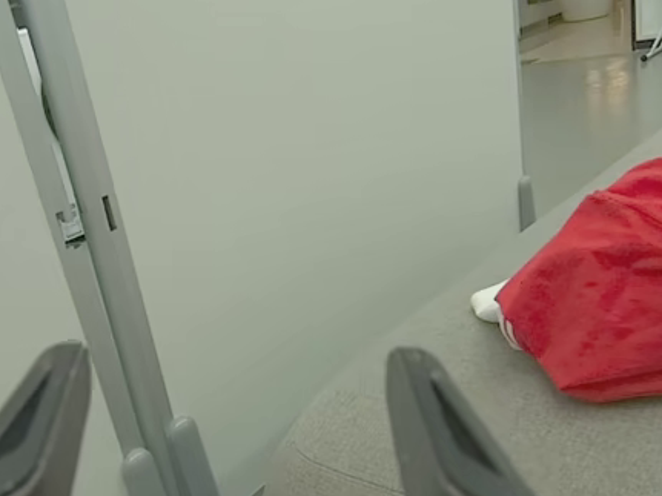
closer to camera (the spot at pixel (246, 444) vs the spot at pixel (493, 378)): the spot at pixel (493, 378)
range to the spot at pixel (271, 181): 34.7 inches
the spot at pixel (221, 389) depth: 32.9 inches
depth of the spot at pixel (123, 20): 27.7 inches
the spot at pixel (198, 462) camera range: 31.0 inches
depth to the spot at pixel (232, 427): 33.6 inches
